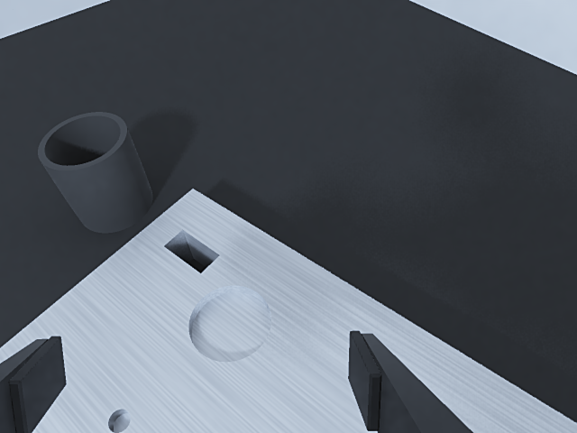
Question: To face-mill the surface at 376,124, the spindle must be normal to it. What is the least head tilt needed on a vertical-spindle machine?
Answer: 0 degrees

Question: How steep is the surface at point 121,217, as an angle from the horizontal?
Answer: 88 degrees

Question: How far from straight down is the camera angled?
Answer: 40 degrees

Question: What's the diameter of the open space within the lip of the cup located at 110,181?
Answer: 0.039 metres

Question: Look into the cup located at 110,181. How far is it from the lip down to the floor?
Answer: 0.044 metres

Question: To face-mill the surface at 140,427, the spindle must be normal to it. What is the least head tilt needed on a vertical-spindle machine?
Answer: 0 degrees

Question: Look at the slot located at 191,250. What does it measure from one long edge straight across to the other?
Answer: 0.012 metres

